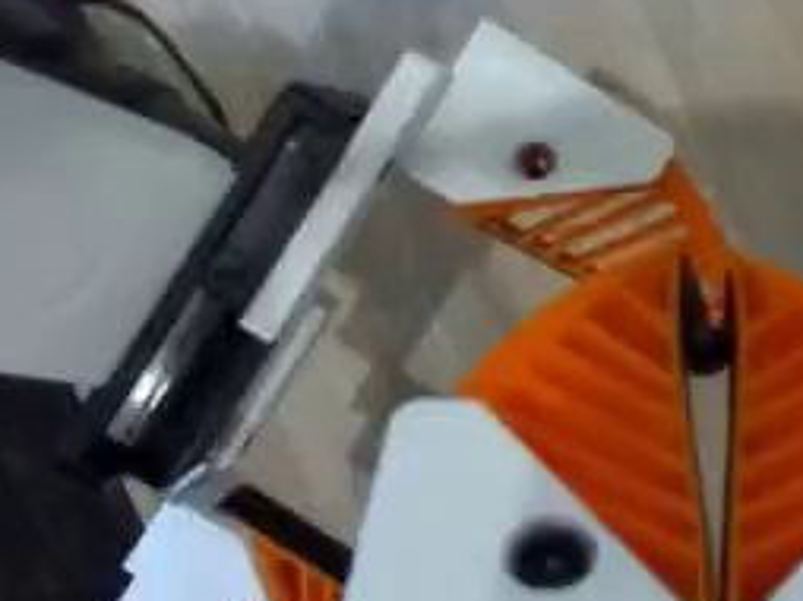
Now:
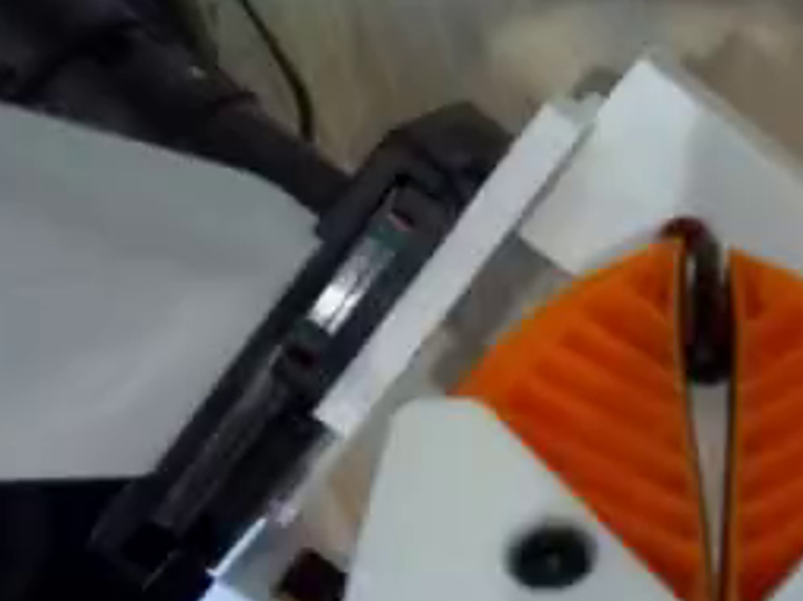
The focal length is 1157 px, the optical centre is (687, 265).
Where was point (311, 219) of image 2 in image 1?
[227, 164]
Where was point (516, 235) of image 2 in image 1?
[395, 162]
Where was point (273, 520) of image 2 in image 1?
[216, 460]
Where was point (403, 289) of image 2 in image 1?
[306, 208]
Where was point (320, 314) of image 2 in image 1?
[240, 238]
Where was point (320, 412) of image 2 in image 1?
[245, 321]
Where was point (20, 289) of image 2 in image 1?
out of view
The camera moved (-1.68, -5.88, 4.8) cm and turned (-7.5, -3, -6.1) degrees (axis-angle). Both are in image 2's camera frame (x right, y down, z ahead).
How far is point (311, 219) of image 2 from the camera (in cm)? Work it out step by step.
Same point in image 1: (227, 164)
Lens distortion: small
With the camera's turn undone = (227, 164) rotated by (7.5, 3, 6.1) degrees = (308, -33)
Shift in y = -33 − 219 = -252 px
Pixels from centre = -33 − 265 = -298 px
Depth = (focal length × move down − pixels from centre × move ahead) ÷ shift = (1157 × (-5.88) − (-298) × 4.8) ÷ (-252) = (-6803.16 − (-1430.4)) ÷ (-252) = -5372.76 ÷ (-252) = 21.3 cm
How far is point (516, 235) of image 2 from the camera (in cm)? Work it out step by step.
Same point in image 1: (395, 162)
Lens distortion: small
With the camera's turn undone = (395, 162) rotated by (7.5, 3, 6.1) degrees = (474, -19)
Shift in y = -19 − 235 = -254 px
Pixels from centre = -19 − 265 = -284 px
Depth = (focal length × move down − pixels from centre × move ahead) ÷ shift = (1157 × (-5.88) − (-284) × 4.8) ÷ (-254) = (-6803.16 − (-1363.2)) ÷ (-254) = -5439.96 ÷ (-254) = 21.4 cm
